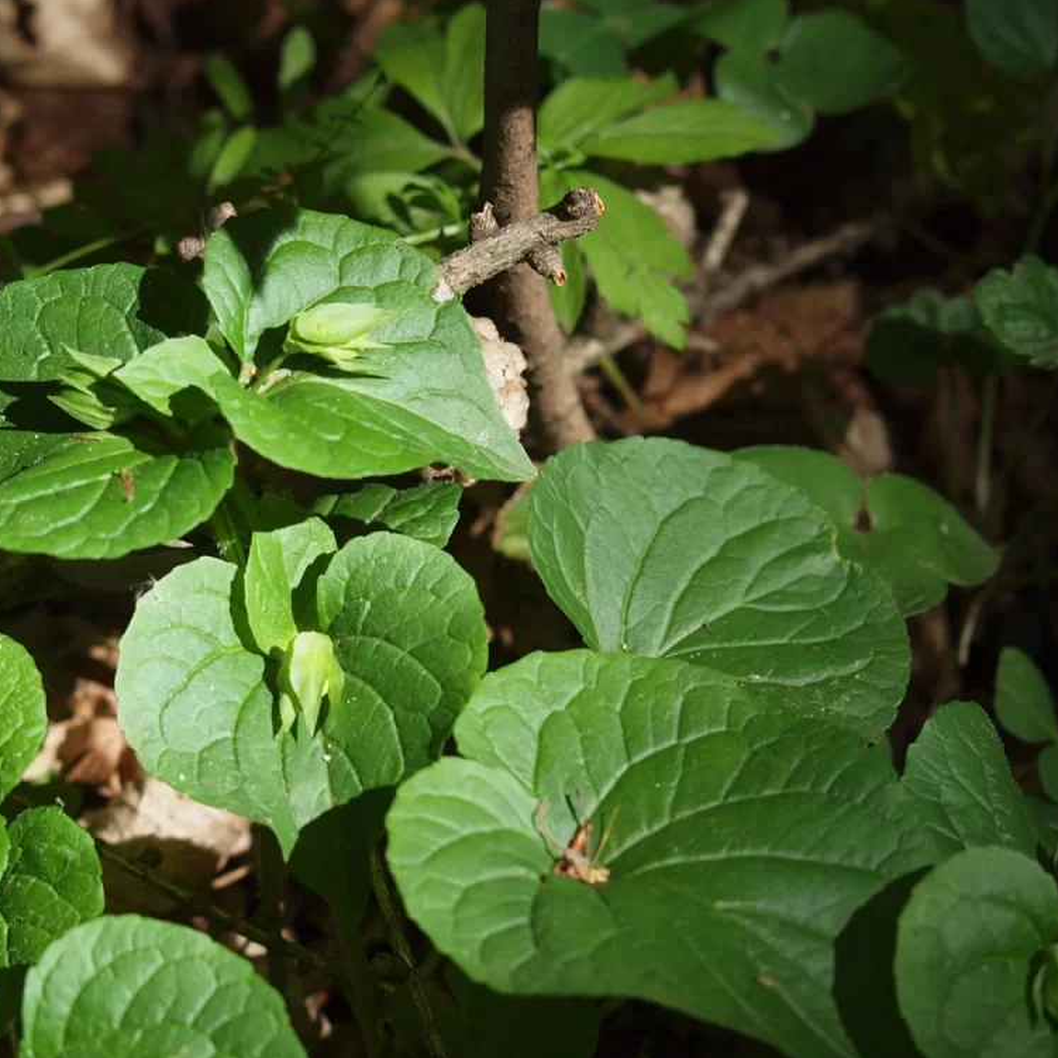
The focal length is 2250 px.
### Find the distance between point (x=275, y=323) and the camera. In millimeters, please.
228 millimeters

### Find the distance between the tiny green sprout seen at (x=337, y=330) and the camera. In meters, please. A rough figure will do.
0.22 meters

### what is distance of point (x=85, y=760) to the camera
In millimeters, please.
302 millimeters

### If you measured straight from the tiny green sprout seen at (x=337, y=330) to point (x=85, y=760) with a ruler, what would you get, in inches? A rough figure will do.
4 inches

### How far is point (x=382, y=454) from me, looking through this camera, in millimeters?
213 millimeters

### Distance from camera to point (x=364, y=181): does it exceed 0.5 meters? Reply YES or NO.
NO

